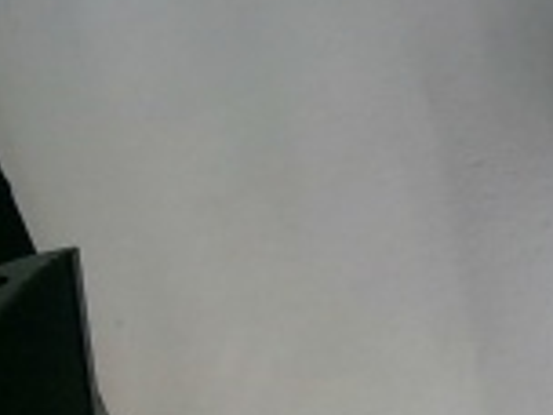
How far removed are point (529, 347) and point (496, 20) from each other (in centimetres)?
12.4

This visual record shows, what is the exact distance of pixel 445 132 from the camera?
0.277 metres

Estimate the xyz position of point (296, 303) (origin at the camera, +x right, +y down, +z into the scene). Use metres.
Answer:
(0.008, 0.037, 0.303)

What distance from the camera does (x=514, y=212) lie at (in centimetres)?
28.3

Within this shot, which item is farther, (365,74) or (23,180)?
(23,180)

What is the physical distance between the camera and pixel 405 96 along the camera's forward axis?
0.275 meters

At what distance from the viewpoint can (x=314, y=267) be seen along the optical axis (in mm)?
297

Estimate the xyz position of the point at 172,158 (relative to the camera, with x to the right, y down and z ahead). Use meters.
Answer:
(-0.036, -0.017, 0.291)

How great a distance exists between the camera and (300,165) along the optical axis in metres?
0.287

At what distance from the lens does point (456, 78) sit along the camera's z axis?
271mm

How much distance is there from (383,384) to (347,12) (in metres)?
0.142

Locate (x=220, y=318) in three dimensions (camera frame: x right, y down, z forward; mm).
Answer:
(-21, 43, 308)

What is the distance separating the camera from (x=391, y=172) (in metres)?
0.284

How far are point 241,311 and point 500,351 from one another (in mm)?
101

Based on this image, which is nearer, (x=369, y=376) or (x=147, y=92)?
(x=147, y=92)

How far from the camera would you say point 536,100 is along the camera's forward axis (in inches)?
10.64

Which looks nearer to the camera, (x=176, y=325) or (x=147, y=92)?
(x=147, y=92)

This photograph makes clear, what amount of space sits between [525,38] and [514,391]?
0.447ft

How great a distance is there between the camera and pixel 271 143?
28.6 cm

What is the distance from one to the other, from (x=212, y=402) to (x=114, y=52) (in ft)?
0.458

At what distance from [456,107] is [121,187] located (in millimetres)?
125
